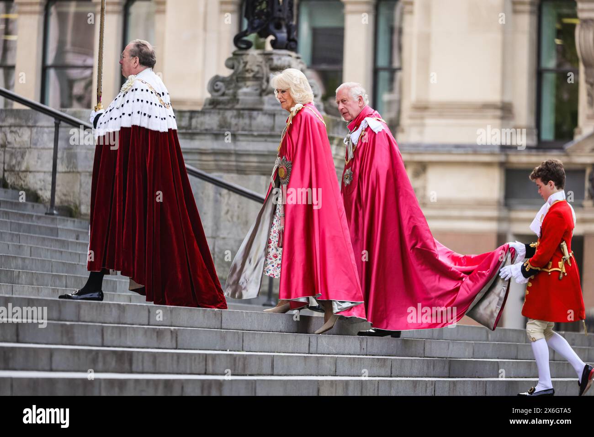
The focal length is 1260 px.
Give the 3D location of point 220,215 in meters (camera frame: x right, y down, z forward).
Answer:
(-0.79, -0.03, 13.00)

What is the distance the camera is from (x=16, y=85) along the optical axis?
22.6 m

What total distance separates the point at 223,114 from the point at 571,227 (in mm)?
5186

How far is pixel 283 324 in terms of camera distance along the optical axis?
9172mm

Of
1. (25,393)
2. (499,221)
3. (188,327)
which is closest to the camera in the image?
(25,393)

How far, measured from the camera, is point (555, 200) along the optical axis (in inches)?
360

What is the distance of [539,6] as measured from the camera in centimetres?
2055

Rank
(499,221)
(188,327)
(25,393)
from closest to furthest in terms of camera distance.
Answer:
(25,393) → (188,327) → (499,221)

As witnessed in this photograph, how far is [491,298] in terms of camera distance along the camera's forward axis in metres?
9.41

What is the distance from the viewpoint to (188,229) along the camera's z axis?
9.07 m

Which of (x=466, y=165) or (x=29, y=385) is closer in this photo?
(x=29, y=385)

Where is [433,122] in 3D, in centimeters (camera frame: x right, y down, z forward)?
(217, -154, 2002)

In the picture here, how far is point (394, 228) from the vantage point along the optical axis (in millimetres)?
9453

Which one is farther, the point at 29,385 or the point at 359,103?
the point at 359,103

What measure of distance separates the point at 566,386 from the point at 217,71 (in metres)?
12.2

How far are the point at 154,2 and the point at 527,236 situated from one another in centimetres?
765

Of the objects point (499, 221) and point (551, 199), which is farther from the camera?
point (499, 221)

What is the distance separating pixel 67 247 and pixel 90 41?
37.0 ft

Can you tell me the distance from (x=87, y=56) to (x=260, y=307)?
1195 centimetres

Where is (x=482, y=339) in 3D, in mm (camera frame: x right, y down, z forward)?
(1708, 1121, 11578)

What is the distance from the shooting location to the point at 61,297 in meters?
8.76

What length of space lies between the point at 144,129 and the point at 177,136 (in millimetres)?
284
